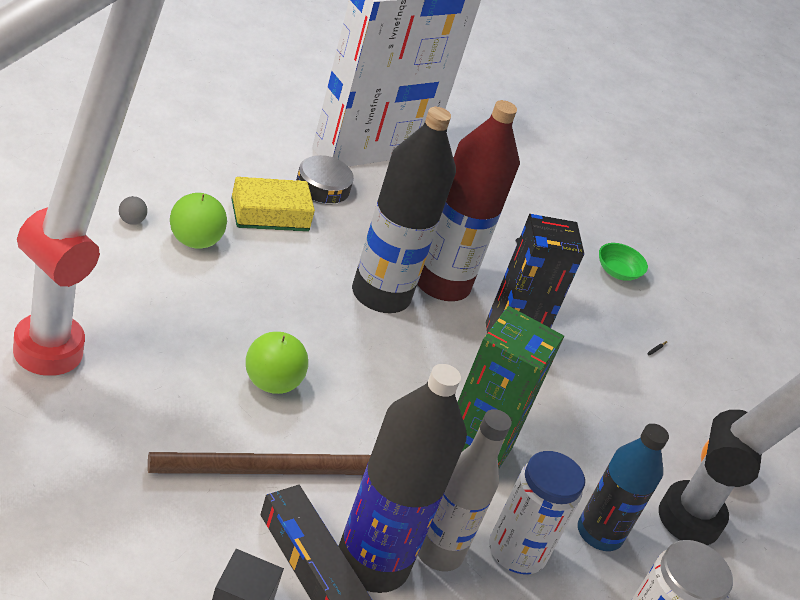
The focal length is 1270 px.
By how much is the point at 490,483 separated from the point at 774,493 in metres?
0.523

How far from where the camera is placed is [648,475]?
4.850 ft

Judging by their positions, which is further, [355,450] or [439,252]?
[439,252]

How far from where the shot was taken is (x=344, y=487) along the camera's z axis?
5.036 feet

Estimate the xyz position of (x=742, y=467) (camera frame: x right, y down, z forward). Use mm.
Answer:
(407, 199, 1513)

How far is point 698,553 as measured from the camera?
145.5 cm

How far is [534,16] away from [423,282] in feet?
3.090

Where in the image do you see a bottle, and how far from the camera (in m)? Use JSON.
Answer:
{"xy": [406, 216], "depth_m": 1.675}

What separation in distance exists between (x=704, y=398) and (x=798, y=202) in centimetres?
62.9

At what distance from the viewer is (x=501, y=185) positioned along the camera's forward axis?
5.608 feet

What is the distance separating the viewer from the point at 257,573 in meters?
1.345

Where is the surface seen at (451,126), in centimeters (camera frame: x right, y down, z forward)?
(8.9, -29.8, 218.7)

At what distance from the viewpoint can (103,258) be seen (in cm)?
172.6

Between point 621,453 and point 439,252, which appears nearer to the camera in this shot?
point 621,453

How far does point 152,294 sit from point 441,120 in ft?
1.477

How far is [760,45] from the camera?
272.9 centimetres

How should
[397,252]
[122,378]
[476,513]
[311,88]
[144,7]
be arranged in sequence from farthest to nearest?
[311,88] > [397,252] > [122,378] > [476,513] > [144,7]

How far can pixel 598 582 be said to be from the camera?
5.002ft
